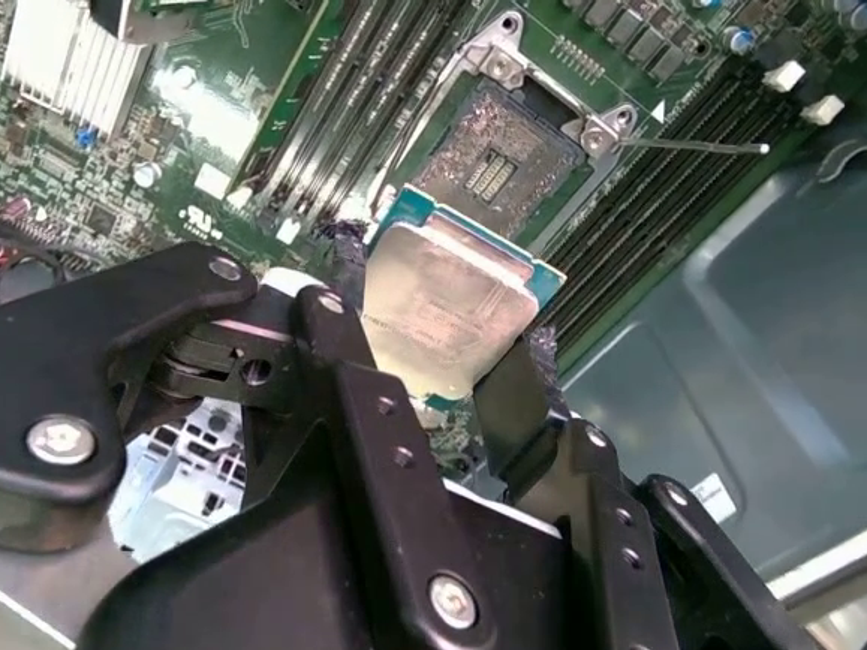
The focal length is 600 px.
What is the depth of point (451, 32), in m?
0.212
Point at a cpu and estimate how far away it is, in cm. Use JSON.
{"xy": [452, 285], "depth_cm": 14.0}
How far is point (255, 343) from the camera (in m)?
0.101
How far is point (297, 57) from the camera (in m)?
0.193
